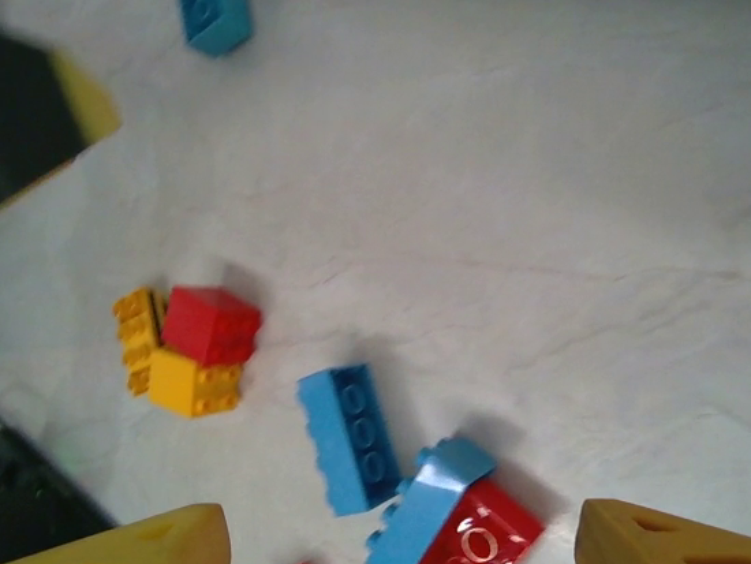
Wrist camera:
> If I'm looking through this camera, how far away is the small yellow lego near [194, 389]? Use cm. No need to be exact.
I'd say 28 centimeters.
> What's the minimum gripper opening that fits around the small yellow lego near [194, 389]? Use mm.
Approximately 29 millimeters.
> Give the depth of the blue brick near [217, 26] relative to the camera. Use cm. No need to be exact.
I'd say 28 centimeters.
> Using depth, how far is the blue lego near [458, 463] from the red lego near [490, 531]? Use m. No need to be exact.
~0.03 meters
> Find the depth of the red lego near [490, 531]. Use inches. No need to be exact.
It's about 8 inches away.
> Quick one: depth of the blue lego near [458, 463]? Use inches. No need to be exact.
8 inches from the camera.
